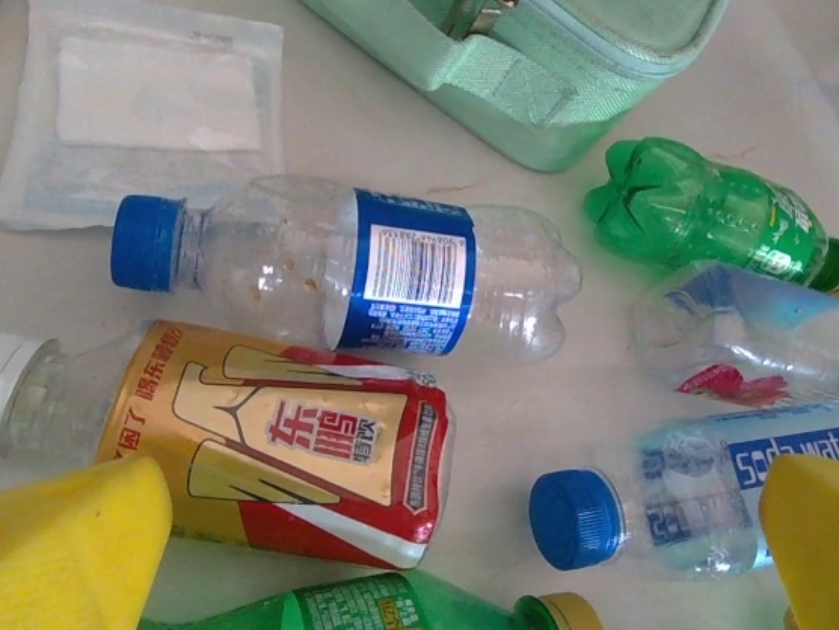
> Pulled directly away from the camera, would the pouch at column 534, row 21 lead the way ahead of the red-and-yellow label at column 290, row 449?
yes
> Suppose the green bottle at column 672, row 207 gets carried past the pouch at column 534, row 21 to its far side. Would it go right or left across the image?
left
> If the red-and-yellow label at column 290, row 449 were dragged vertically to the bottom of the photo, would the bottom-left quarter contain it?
yes
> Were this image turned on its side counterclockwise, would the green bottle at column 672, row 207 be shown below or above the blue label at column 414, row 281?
above
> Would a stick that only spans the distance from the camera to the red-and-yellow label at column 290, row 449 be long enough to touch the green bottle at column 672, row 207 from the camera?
no
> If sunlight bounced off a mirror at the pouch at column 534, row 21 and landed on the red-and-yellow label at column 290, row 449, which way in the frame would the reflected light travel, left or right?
left
